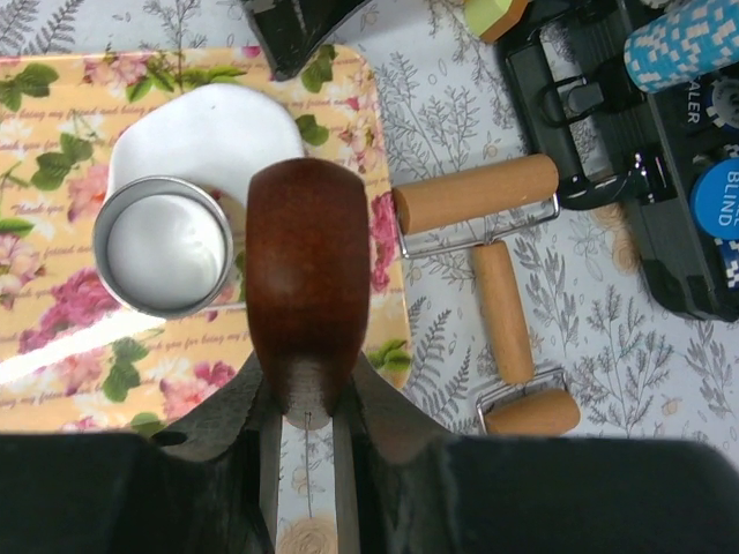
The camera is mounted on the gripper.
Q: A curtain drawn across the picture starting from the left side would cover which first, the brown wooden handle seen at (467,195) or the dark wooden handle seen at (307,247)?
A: the dark wooden handle
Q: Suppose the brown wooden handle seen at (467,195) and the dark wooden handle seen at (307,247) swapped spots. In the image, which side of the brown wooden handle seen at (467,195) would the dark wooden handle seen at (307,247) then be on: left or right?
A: right
